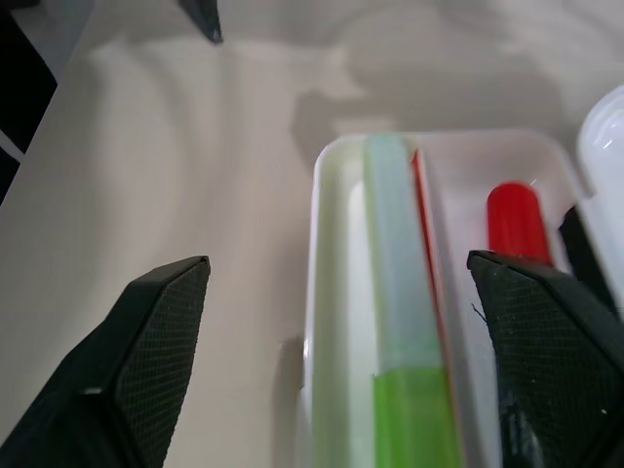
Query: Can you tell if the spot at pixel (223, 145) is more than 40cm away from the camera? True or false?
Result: false
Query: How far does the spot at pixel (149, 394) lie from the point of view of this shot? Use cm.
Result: 6.5cm
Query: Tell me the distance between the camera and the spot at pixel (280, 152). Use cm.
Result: 16.8cm
